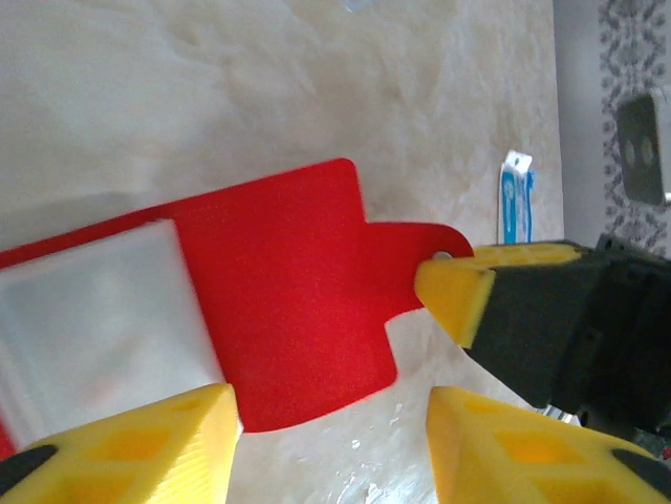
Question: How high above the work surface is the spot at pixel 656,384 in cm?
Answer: It's 15.0 cm up.

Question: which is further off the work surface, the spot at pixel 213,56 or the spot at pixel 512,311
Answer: The spot at pixel 512,311 is higher.

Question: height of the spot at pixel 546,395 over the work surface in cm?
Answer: Its height is 11.8 cm.

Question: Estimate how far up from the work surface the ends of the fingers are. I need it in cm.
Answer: The drop is 10.0 cm.

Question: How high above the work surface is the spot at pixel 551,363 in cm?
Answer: It's 12.0 cm up.

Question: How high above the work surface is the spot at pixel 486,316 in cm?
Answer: Its height is 10.0 cm.

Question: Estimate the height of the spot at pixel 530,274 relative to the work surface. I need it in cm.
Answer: Its height is 11.5 cm.

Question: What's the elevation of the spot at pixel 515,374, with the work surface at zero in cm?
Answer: Its height is 10.8 cm.

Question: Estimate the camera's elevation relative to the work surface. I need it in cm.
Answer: It's 16.5 cm up.

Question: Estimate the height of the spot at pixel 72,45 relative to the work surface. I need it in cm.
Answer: Its height is 0.0 cm.

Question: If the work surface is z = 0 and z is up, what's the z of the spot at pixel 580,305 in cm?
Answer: It's 12.9 cm up.

